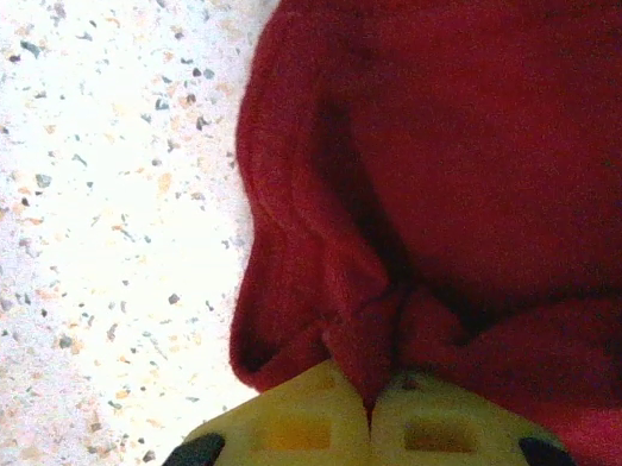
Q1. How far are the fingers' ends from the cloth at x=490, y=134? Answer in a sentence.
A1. The cloth at x=490, y=134 is 0.055 metres away.

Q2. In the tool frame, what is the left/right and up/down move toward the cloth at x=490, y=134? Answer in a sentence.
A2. The gripper should go 0.023 metres right and 0.047 metres up.

